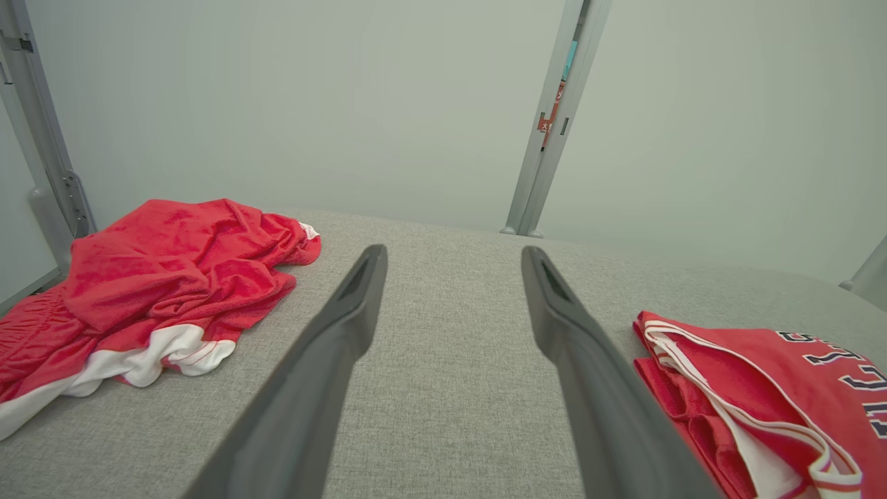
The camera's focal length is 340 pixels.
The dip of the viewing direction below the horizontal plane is 32°.
